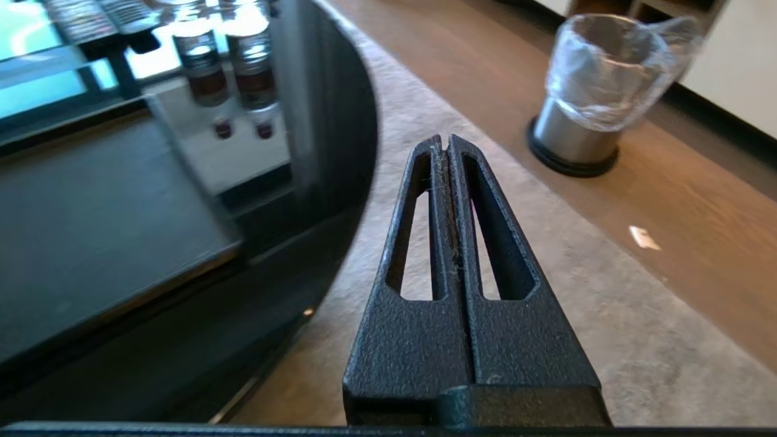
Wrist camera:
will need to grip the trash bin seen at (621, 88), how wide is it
Probably around 22.8 cm.
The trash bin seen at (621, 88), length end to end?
It's 36.6 cm long.
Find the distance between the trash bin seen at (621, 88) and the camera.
93.4 cm, roughly.
